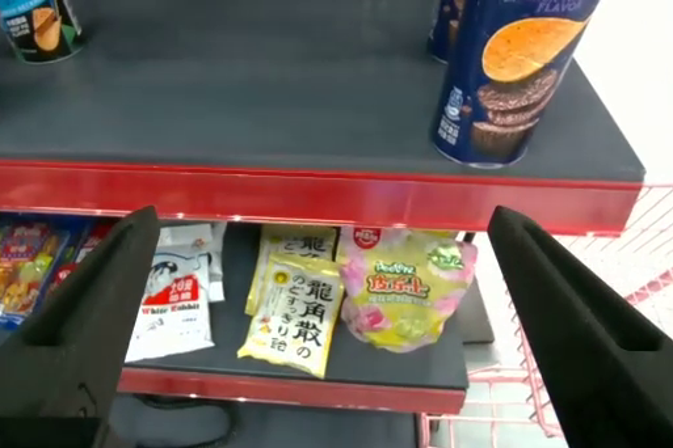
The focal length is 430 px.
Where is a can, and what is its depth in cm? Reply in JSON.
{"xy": [518, 33], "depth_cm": 22.3}
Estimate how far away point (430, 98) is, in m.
0.349
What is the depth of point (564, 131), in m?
0.314
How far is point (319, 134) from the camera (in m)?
0.320
